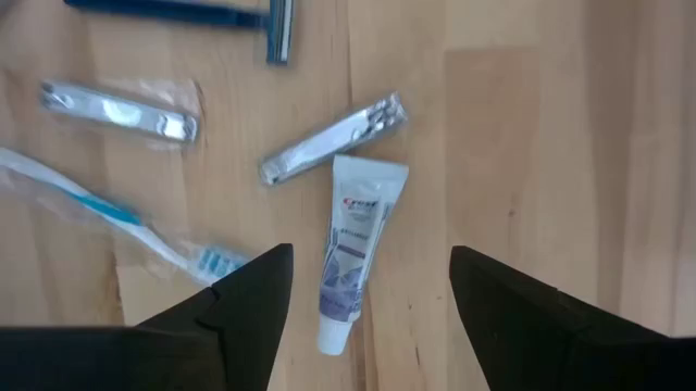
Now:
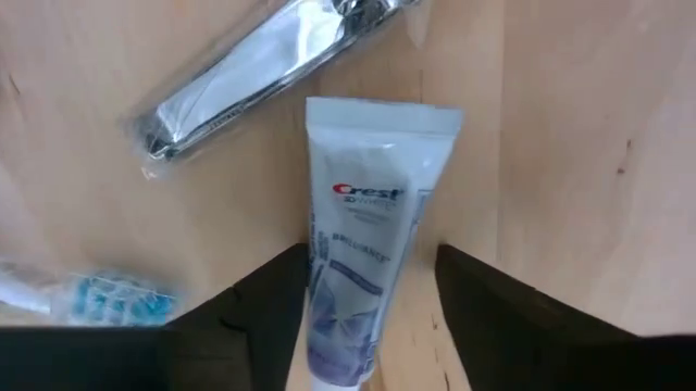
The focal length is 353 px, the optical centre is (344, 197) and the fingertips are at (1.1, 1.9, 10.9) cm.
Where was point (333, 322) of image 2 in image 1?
[337, 278]
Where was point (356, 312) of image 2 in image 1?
[350, 269]
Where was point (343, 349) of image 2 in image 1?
[341, 293]
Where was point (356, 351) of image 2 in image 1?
[348, 294]
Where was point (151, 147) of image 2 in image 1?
[265, 177]
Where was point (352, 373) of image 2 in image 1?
[345, 310]
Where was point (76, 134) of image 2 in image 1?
[228, 167]
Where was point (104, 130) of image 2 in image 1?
[243, 167]
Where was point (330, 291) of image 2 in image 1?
[336, 261]
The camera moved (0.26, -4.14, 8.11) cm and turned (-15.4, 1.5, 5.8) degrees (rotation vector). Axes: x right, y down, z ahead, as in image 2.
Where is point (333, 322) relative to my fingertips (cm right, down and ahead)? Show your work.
Match in image 1: (337, 278)
Lens distortion: small
Corrected for the turn = (337, 278) rotated by (15.4, -1.5, -5.8) degrees = (331, 183)
Disparity in y = 183 - 322 = -139 px
Pixels from centre = 183 - 197 = -14 px
Depth = (focal length · move down - pixels from centre · move ahead) / disparity = (353 · (-4.14) - (-14) · 8.11) / (-139) = (-1461.42 - (-113.54)) / (-139) = -1347.88 / (-139) = 9.7 cm
Right of the camera = (x - centre x) · depth / focal length = (333 - 344) · 9.7 / 353 = -0.3 cm
Down from the camera = (y - centre y) · depth / focal length = (322 - 197) · 9.7 / 353 = 3.4 cm
Offset = (right, down, depth) - fingertips = (-0.3, 3.4, 9.7) - (1.1, 1.9, 10.9) = (-1.4, 1.5, -1.2) cm
If I closed now, would that point be between the fingertips? maybe
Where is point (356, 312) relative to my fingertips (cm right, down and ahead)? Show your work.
Match in image 1: (350, 269)
Lens distortion: small
Corrected for the turn = (350, 269) rotated by (15.4, -1.5, -5.8) degrees = (343, 173)
Disparity in y = 173 - 312 = -139 px
Pixels from centre = 173 - 197 = -24 px
Depth = (focal length · move down - pixels from centre · move ahead) / disparity = (353 · (-4.14) - (-24) · 8.11) / (-139) = (-1461.42 - (-194.64)) / (-139) = -1266.78 / (-139) = 9.1 cm
Right of the camera = (x - centre x) · depth / focal length = (356 - 344) · 9.1 / 353 = 0.3 cm
Down from the camera = (y - centre y) · depth / focal length = (312 - 197) · 9.1 / 353 = 3.0 cm
Offset = (right, down, depth) - fingertips = (0.3, 3.0, 9.1) - (1.1, 1.9, 10.9) = (-0.8, 1.1, -1.8) cm
If I closed now, would that point be between the fingertips? yes
